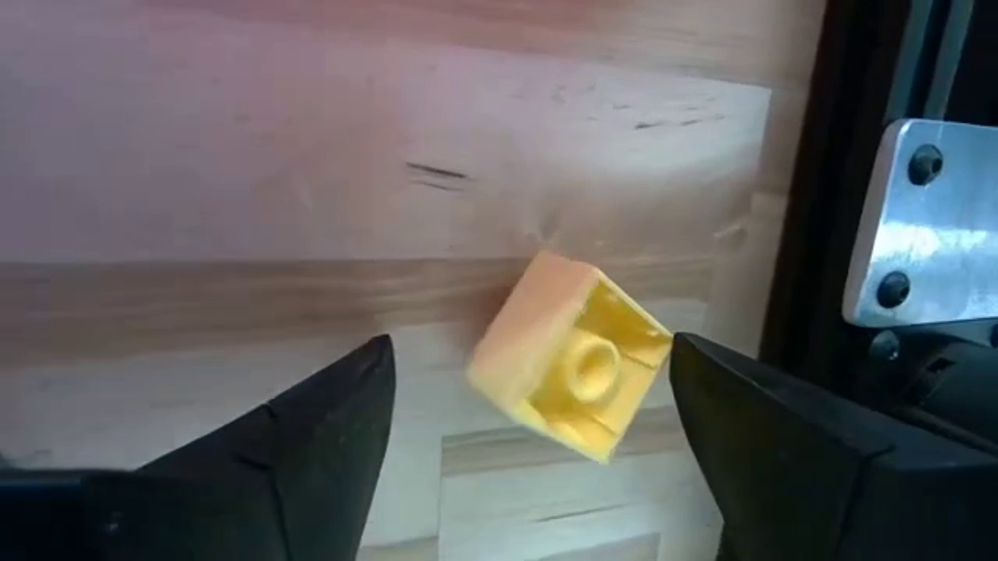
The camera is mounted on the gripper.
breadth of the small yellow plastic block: 0.03 m
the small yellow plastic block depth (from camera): 0.10 m
